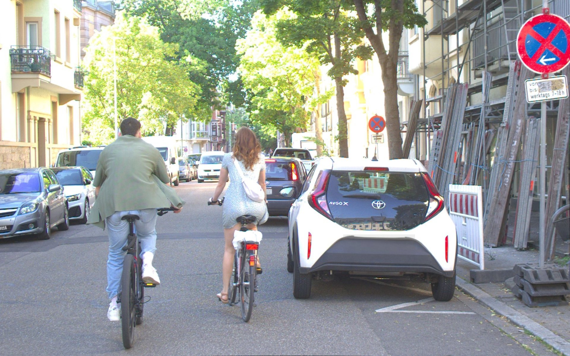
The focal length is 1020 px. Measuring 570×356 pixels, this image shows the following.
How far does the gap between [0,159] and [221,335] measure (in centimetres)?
2554

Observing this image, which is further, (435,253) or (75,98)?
(75,98)

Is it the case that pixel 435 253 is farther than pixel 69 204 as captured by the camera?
No

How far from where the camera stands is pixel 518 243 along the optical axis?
1743cm

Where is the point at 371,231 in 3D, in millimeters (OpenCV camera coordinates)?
(898, 577, 10315)

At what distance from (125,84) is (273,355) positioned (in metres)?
60.2

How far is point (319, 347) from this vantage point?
8367 millimetres

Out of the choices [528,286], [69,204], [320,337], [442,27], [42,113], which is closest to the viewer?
[320,337]

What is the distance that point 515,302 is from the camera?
10.5 metres

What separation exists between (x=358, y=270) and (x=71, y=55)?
32171 mm

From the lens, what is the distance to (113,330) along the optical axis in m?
8.26

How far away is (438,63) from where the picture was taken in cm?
3289

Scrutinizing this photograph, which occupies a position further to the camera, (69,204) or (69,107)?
(69,107)

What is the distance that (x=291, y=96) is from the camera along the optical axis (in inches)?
2840

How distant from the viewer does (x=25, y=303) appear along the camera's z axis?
444 inches

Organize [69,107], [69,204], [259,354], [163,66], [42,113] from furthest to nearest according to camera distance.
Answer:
[163,66], [69,107], [42,113], [69,204], [259,354]

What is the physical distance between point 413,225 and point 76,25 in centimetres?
3412

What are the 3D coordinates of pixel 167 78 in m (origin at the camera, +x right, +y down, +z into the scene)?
(-7.66, -6.35, 67.49)

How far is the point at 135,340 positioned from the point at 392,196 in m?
3.50

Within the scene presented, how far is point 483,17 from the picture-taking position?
87.3 feet

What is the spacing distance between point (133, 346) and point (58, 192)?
13382 millimetres

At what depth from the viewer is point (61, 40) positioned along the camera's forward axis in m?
38.6

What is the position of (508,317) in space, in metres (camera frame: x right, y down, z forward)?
(2.18, 1.38, 9.87)
